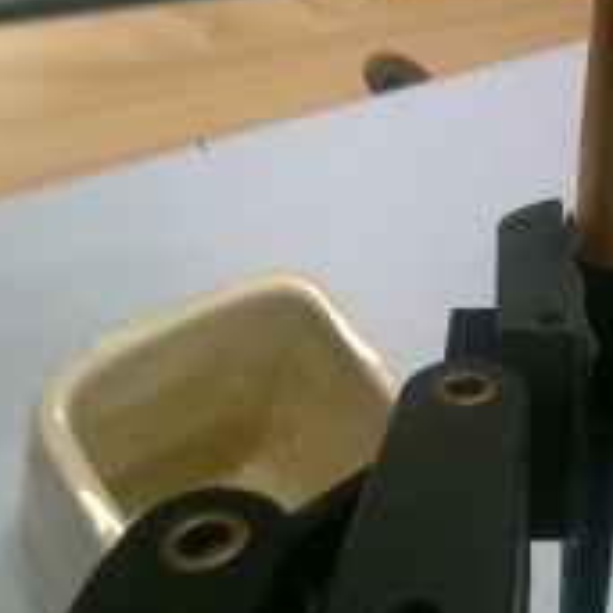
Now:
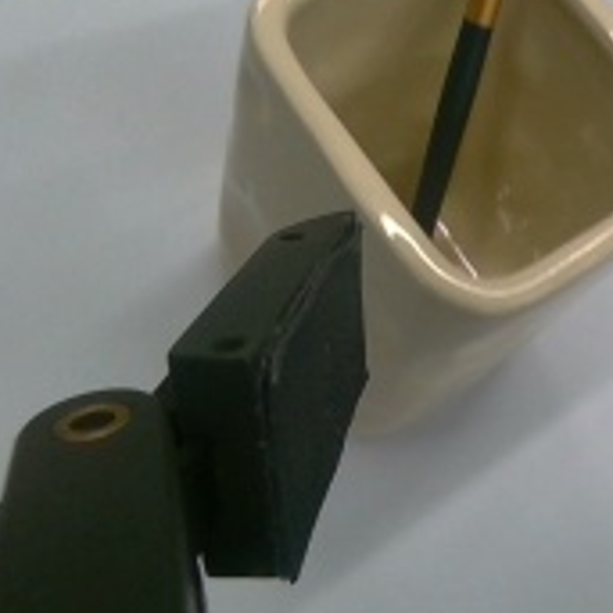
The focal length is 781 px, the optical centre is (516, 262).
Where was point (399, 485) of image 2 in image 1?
out of view
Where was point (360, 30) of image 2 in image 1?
[149, 370]
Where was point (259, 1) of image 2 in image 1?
[46, 381]
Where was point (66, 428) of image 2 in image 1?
on the gripper
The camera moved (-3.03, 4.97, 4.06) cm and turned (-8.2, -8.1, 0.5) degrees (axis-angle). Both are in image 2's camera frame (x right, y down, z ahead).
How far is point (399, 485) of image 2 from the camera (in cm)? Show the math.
Match in image 1: out of view, so can't triangulate
Depth ≈ 22.7 cm
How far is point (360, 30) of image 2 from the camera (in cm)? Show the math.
Match in image 1: (149, 370)
Lens distortion: small
With the camera's turn undone = (149, 370) rotated by (8.2, 8.1, -0.5) degrees = (279, 257)
Disparity in y = 257 − 30 = 227 px
Pixels from centre = 257 − 262 = -5 px
Depth = (focal length × move down − pixels from centre × move ahead) ÷ disparity = (781 × 4.97 − (-5) × 4.06) ÷ 227 = (3881.57 − (-20.3)) ÷ 227 = 3901.87 ÷ 227 = 17.2 cm
